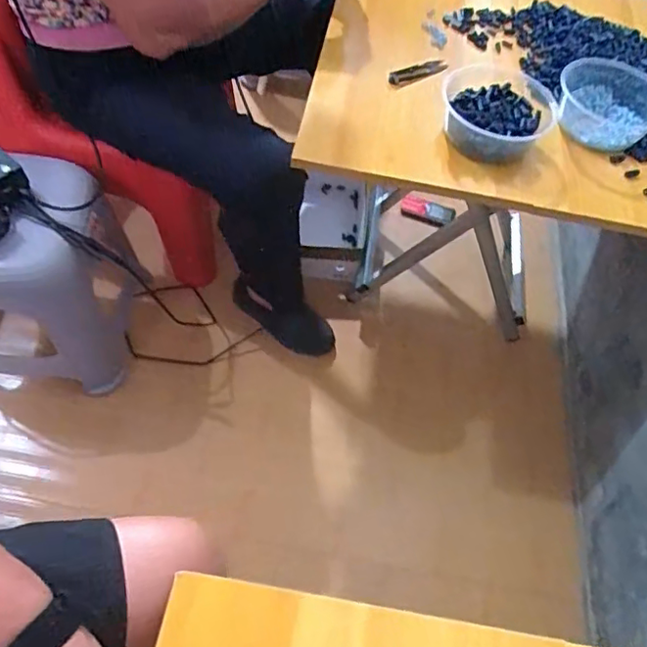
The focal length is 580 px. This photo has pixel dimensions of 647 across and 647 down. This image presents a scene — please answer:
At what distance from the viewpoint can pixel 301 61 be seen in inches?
43.72

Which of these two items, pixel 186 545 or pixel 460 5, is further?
pixel 460 5

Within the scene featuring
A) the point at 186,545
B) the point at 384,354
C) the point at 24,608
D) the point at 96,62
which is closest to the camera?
the point at 24,608

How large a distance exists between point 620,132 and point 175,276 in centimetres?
82.9

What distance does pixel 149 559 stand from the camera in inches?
18.01

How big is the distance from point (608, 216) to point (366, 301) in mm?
602

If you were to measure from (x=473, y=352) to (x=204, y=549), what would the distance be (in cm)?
85.3

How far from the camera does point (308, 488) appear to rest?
1016 mm

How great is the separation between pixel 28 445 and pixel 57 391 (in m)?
0.107

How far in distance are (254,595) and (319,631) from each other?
55 mm

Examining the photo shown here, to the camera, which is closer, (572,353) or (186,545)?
(186,545)

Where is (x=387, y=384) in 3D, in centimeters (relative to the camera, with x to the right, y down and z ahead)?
(13.0, 12.4, 116.7)

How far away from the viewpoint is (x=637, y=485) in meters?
0.884

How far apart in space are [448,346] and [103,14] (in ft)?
2.771

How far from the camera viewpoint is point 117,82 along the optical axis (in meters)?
0.918

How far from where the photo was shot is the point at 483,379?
118.6 centimetres

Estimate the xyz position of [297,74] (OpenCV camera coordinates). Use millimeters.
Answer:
(-74, -699, 1630)

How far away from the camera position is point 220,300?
3.810 feet

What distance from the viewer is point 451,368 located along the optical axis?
119.2cm

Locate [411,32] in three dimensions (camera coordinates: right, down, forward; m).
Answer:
(0.148, -0.487, 0.971)

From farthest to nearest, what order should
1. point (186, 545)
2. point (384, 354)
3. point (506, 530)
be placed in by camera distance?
point (384, 354) > point (506, 530) > point (186, 545)

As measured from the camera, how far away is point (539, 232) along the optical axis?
4.844ft

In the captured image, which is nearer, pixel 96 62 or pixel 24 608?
pixel 24 608
